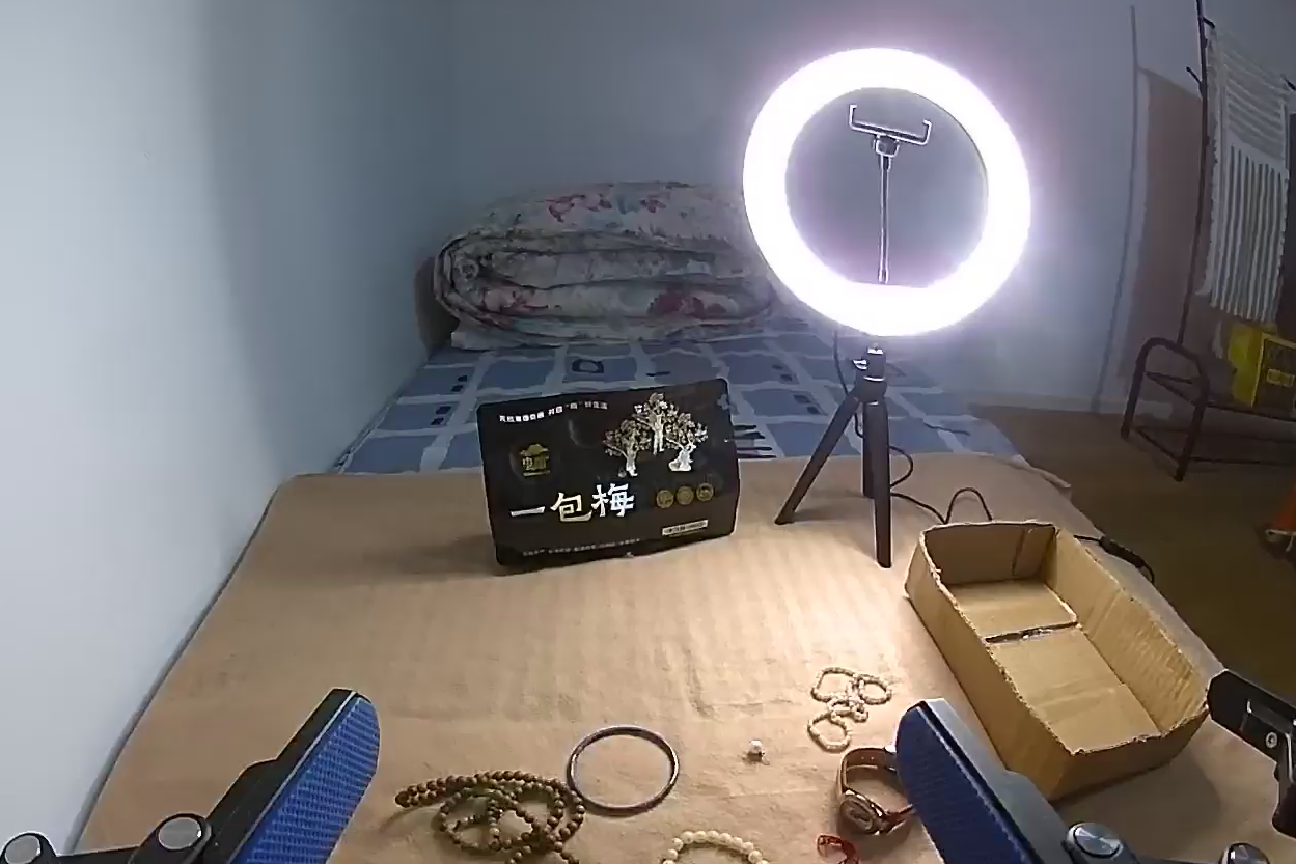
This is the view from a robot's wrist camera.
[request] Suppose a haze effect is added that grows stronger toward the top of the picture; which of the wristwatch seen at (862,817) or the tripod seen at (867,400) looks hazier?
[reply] the tripod
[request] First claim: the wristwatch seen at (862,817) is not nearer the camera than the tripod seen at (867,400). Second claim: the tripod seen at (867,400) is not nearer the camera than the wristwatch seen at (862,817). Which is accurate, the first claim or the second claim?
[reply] the second claim
